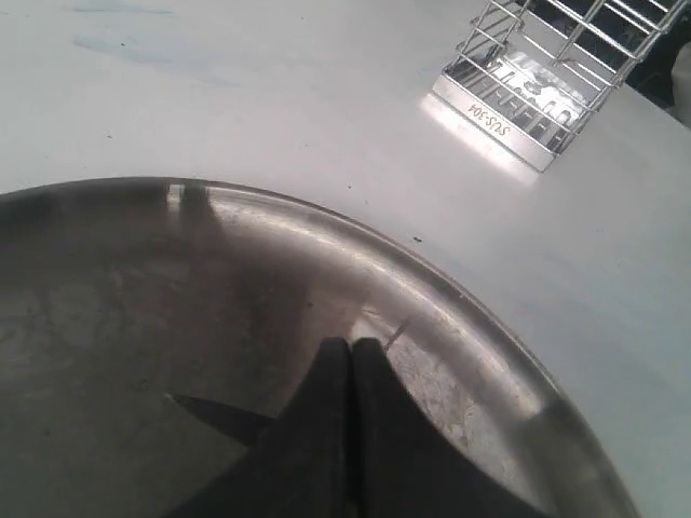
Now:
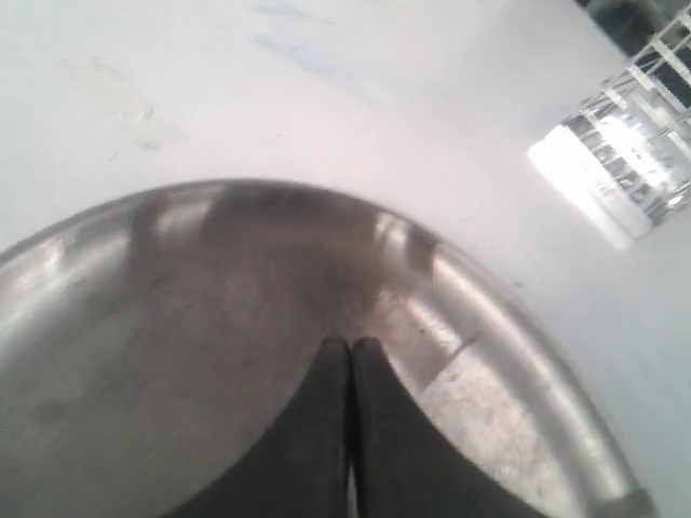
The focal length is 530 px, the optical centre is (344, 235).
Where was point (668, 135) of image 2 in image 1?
[563, 64]
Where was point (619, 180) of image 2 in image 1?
[516, 118]
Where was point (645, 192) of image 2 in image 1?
[546, 125]
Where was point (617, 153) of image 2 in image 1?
[510, 92]
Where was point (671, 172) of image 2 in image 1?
[571, 99]
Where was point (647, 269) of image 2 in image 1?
[556, 198]
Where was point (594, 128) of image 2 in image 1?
[482, 72]
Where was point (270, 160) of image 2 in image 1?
[102, 161]
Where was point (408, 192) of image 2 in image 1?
[280, 168]
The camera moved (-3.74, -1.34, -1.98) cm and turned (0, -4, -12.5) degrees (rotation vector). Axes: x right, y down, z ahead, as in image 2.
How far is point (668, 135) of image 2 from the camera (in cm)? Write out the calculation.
Match in image 1: (563, 64)
Lens distortion: small
Corrected for the turn = (563, 64) rotated by (0, 4, 12.5) degrees = (641, 115)
Parallax in x = 641 − 668 = -27 px
Pixels from centre = 641 − 344 = 297 px
Depth = (focal length × move right − pixels from centre × move ahead) ÷ parallax = (530 × (-3.74) − 297 × (-1.98)) ÷ (-27) = (-1982.2 − (-588.06)) ÷ (-27) = -1394.14 ÷ (-27) = 51.6 cm
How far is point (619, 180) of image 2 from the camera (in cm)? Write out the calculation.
Match in image 1: (516, 118)
Lens distortion: small
Corrected for the turn = (516, 118) rotated by (0, 4, 12.5) degrees = (580, 160)
Parallax in x = 580 − 619 = -39 px
Pixels from centre = 580 − 344 = 236 px
Depth = (focal length × move right − pixels from centre × move ahead) ÷ parallax = (530 × (-3.74) − 236 × (-1.98)) ÷ (-39) = (-1982.2 − (-467.28)) ÷ (-39) = -1514.92 ÷ (-39) = 38.8 cm
